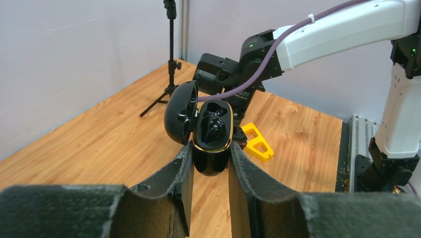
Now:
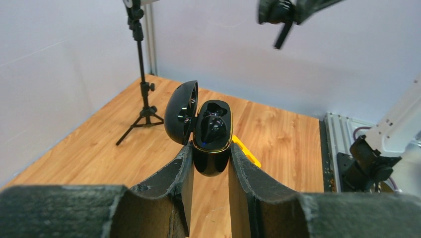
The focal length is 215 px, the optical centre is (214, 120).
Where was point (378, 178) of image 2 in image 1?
[393, 180]
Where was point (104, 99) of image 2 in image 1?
[135, 76]
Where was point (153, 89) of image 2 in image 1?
[179, 68]
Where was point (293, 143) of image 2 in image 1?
[310, 139]
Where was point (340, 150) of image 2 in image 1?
[360, 153]
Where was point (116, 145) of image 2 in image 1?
[140, 116]
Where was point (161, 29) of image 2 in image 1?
[195, 16]
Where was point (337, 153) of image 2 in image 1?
[357, 155]
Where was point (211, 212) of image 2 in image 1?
[218, 188]
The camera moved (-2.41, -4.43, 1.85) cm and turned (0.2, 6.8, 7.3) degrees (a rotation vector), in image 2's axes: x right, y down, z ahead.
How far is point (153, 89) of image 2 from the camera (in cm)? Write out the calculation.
Match in image 1: (179, 68)
Lens distortion: small
Without the rotation = (179, 68) rotated by (-0.2, -6.8, -7.3) degrees = (146, 74)
Shift in y = 74 - 89 = -15 px
Pixels from centre = 74 - 120 = -46 px
Depth = (focal length · move down - pixels from centre · move ahead) / shift = (215 · (-4.43) - (-46) · 1.85) / (-15) = (-952.45 - (-85.1)) / (-15) = -867.35 / (-15) = 57.8 cm
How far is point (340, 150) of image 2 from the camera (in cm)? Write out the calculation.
Match in image 1: (360, 153)
Lens distortion: small
Without the rotation = (360, 153) rotated by (-0.2, -6.8, -7.3) degrees = (328, 135)
Shift in y = 135 - 150 = -15 px
Pixels from centre = 135 - 120 = 15 px
Depth = (focal length · move down - pixels from centre · move ahead) / shift = (215 · (-4.43) - 15 · 1.85) / (-15) = (-952.45 - 27.75) / (-15) = -980.2 / (-15) = 65.3 cm
